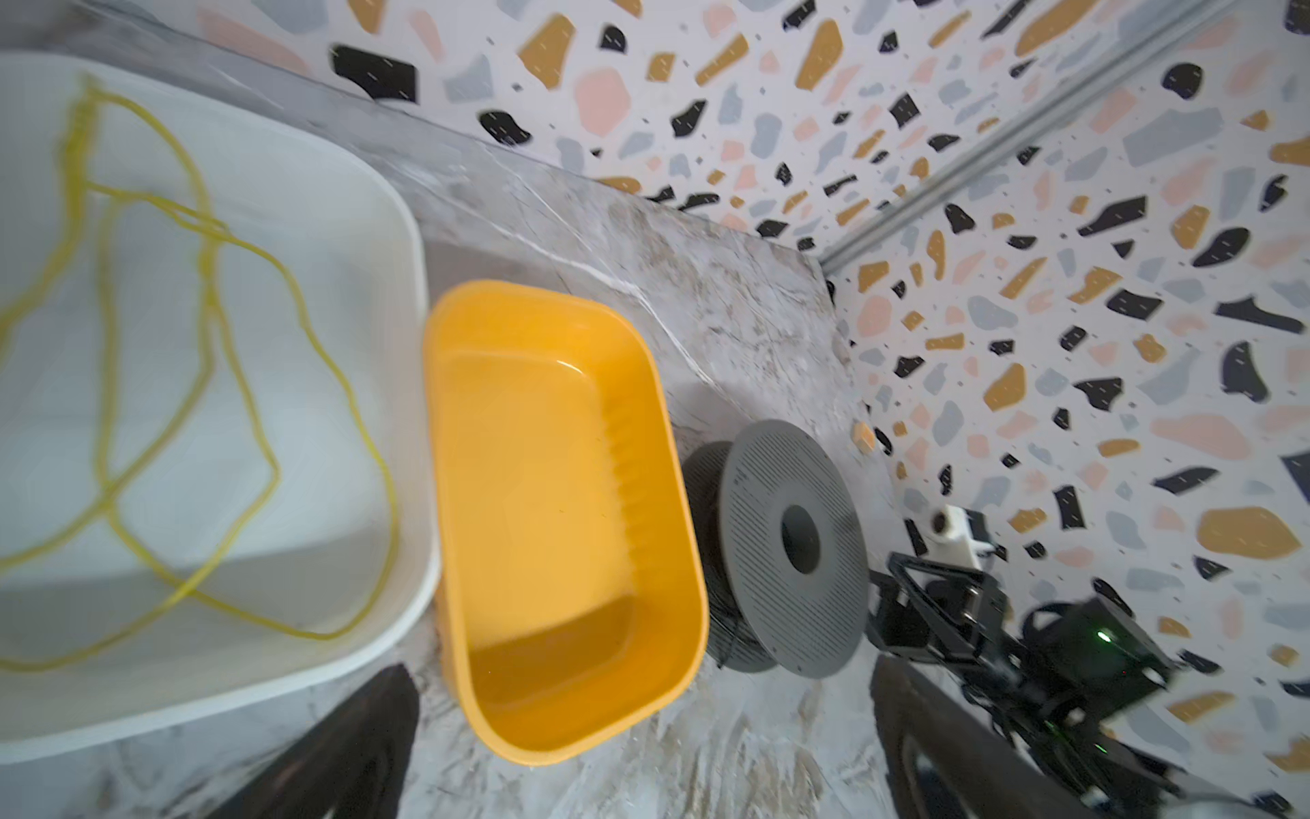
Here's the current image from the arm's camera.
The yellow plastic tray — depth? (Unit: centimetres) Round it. 31 centimeters.
